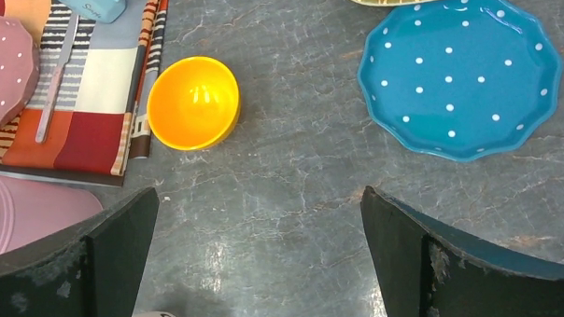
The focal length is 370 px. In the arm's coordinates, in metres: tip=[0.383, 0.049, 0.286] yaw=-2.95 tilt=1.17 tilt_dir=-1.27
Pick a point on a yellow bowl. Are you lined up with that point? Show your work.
Yellow bowl: at (193, 106)
Where the gripper would land if lowered vertically: (319, 232)
Offset right in the picture ~ -0.143 m
Offset up in the picture ~ 0.151 m
Picture right, in the arm's axes = (cos(yaw), sin(yaw)) = (cos(-2.95), sin(-2.95)) = (-0.982, -0.190)
Picture up, in the arm's axes = (-sin(yaw), cos(yaw)) = (0.190, -0.982)
Move = offset right * picture right + offset up * picture up = -0.143 * (-0.982, -0.190) + 0.151 * (0.190, -0.982) = (0.169, -0.121) m
Goal = tip + move = (0.383, 0.049) + (0.169, -0.121) = (0.552, -0.072) m
Distance to move = sqrt(0.169**2 + (-0.121)**2) = 0.208 m
Lined up (within 0.02 m)? 0.208 >= 0.02, so no
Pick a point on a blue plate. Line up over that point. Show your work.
Blue plate: at (461, 72)
Where the gripper would land if lowered vertically: (319, 232)
Offset right in the picture ~ 0.166 m
Offset up in the picture ~ 0.167 m
Picture right, in the arm's axes = (cos(yaw), sin(yaw)) = (cos(-2.95), sin(-2.95)) = (-0.982, -0.190)
Picture up, in the arm's axes = (-sin(yaw), cos(yaw)) = (0.190, -0.982)
Move = offset right * picture right + offset up * picture up = 0.166 * (-0.982, -0.190) + 0.167 * (0.190, -0.982) = (-0.131, -0.196) m
Goal = tip + move = (0.383, 0.049) + (-0.131, -0.196) = (0.252, -0.147) m
Distance to move = sqrt((-0.131)**2 + (-0.196)**2) = 0.236 m
Lined up already (within 0.02 m)? 0.236 >= 0.02, so no
